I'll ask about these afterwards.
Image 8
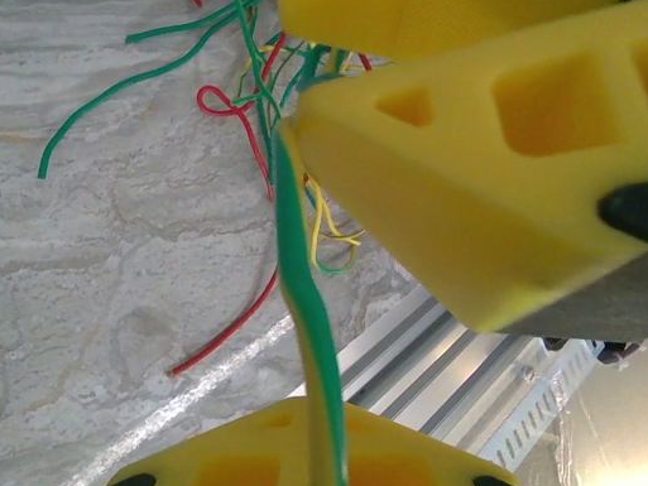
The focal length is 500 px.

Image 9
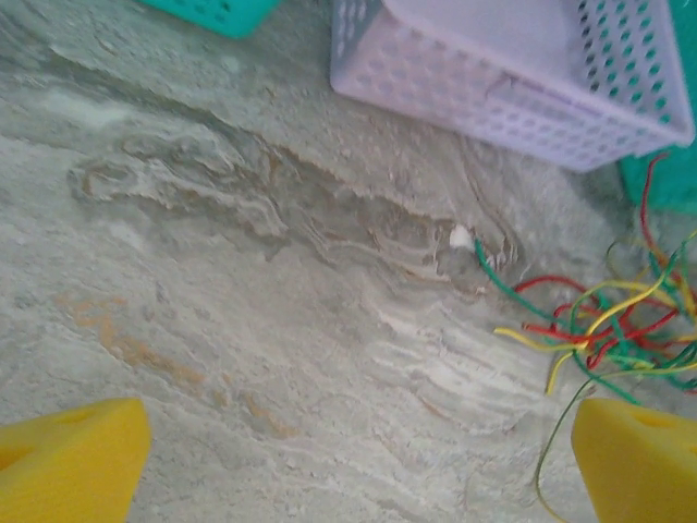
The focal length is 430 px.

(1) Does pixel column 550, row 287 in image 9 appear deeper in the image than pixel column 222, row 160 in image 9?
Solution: Yep
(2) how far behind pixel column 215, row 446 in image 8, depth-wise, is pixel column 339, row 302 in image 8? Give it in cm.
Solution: Close to 23 cm.
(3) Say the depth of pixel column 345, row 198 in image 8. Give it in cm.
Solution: The camera is 7 cm from pixel column 345, row 198 in image 8.
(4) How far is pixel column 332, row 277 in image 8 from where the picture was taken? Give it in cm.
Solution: Roughly 30 cm from the viewpoint.
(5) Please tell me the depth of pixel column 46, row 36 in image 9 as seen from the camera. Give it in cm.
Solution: 20 cm or so.
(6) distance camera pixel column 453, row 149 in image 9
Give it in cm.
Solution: 31 cm, roughly.
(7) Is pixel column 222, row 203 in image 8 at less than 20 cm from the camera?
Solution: Nope
